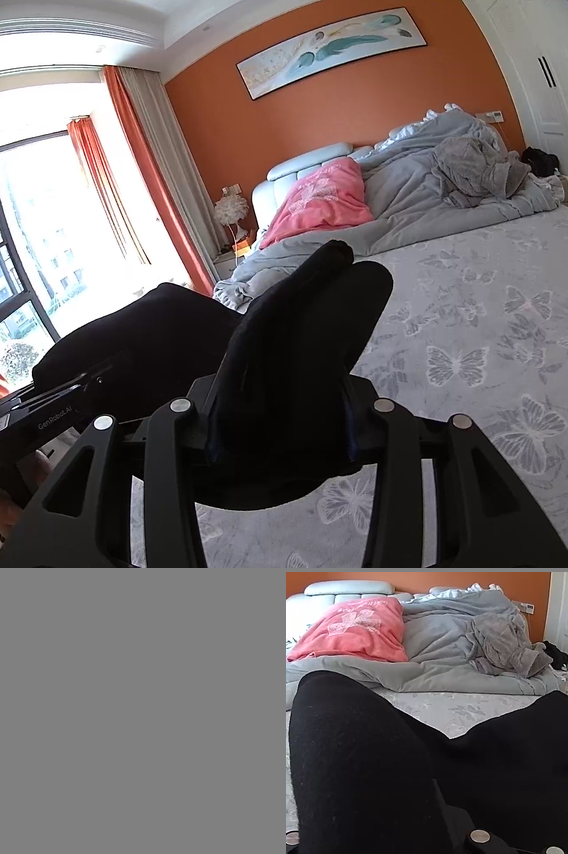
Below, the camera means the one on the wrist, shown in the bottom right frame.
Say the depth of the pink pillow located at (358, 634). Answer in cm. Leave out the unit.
114.4

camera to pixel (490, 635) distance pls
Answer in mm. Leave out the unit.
1326

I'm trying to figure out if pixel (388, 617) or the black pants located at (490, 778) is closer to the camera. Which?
black pants located at (490, 778)

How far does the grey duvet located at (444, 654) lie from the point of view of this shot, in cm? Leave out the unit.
136.6

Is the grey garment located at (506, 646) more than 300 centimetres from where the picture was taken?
nope

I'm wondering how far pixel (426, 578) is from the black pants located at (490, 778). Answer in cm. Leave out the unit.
198.3

